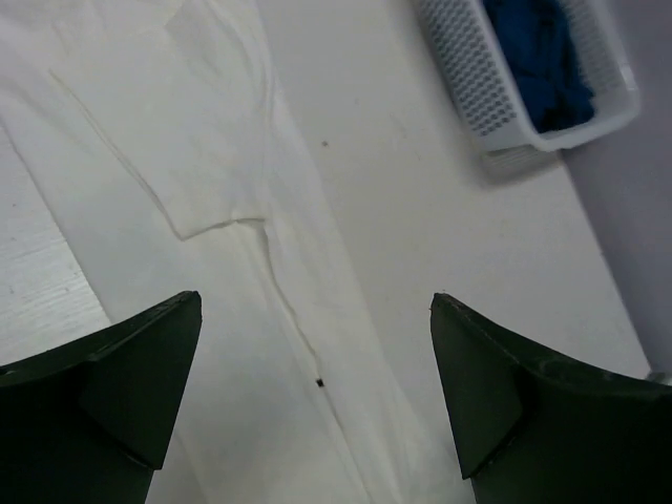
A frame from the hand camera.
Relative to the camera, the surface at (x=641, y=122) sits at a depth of twenty-three inches.
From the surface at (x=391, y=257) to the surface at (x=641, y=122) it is seventeen inches.
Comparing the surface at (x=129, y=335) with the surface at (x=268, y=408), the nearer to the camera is the surface at (x=129, y=335).
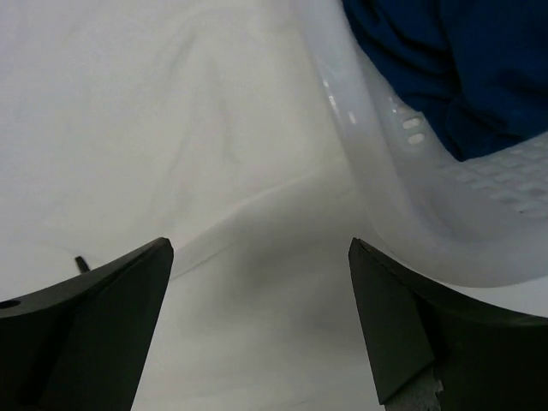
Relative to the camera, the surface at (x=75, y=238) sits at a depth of nine inches.
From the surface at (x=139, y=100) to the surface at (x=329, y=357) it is eight inches.
